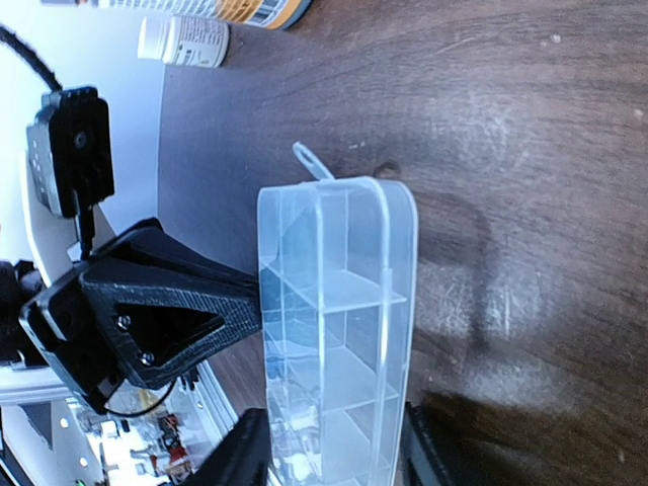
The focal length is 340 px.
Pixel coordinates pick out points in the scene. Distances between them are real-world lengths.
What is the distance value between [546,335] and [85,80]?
2.028 ft

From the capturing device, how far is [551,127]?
56 millimetres

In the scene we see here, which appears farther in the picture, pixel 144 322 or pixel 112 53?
pixel 112 53

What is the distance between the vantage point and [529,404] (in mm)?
63

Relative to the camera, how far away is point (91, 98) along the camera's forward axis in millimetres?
115

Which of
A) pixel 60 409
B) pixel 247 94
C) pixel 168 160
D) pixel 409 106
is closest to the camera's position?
pixel 409 106

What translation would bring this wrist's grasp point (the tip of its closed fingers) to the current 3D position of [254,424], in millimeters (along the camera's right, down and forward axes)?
(-21, -7, -13)

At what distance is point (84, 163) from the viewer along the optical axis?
0.396ft

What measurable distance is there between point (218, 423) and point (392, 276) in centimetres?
31.8

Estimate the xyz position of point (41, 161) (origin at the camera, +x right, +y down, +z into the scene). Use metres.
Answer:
(-0.118, -0.033, 0.104)

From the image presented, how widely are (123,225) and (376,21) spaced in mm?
563

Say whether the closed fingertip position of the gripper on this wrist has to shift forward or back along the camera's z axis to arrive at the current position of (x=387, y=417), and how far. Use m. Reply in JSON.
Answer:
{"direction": "back", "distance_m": 0.018}

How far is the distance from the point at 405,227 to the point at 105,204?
574 mm

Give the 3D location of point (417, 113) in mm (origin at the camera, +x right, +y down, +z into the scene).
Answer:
(23, -34, 85)

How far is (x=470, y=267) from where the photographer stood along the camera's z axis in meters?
0.076

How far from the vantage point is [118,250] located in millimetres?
143

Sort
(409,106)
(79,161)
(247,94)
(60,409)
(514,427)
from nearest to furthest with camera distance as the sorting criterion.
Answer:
(514,427)
(409,106)
(79,161)
(247,94)
(60,409)

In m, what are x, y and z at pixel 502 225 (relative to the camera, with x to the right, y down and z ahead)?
(0.038, -0.003, 0.068)

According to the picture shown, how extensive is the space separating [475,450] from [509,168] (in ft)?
0.237

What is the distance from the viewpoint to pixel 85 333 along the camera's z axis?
0.122 m

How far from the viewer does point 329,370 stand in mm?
69

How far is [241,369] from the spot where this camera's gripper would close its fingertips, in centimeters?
14.7

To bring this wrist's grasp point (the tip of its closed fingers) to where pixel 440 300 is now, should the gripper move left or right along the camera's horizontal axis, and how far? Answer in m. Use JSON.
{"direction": "right", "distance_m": 0.027}

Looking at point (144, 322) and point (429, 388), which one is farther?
point (144, 322)

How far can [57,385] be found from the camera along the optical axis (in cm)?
50.4

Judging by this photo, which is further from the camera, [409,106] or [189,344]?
[189,344]

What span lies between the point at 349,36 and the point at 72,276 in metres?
0.146
